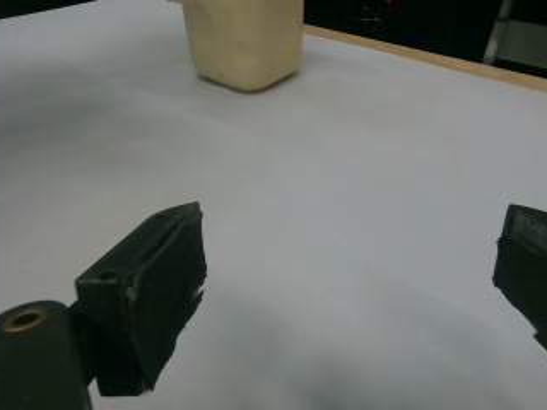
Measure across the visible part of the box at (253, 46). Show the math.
Real size ~ 9.7 cm
Edge pixels: (190, 46), (301, 46)
Apparent size = 301 - 190 = 111 px
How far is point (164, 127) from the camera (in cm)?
28.0
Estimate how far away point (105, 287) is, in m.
0.06
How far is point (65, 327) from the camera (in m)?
0.06
